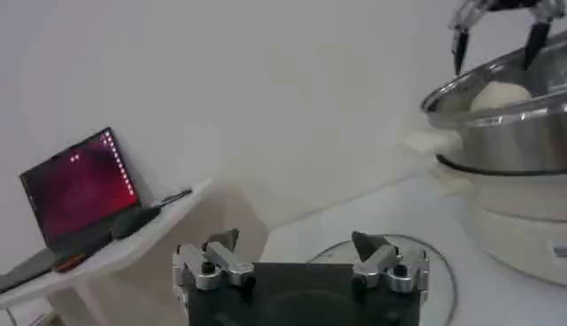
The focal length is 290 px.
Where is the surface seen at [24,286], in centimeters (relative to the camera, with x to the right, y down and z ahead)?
(-51.4, 24.6, 58.1)

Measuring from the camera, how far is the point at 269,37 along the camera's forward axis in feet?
2.213

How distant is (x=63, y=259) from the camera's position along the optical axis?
0.571 meters

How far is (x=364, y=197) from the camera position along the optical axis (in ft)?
2.449

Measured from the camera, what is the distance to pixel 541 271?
31.9 centimetres

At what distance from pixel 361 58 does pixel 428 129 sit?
35.4cm

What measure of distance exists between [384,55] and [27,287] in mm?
875

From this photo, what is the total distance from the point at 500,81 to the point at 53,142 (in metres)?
1.093

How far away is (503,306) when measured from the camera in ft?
1.103

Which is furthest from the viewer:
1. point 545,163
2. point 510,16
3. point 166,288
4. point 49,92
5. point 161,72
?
point 166,288

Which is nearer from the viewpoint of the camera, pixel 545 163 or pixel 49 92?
pixel 545 163

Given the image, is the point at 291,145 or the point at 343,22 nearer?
the point at 343,22

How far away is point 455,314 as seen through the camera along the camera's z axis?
0.356m

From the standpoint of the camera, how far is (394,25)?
2.048 ft

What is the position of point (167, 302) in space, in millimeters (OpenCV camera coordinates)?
(-387, 474, 990)

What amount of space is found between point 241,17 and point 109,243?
56.7cm

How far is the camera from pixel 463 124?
30.4 centimetres

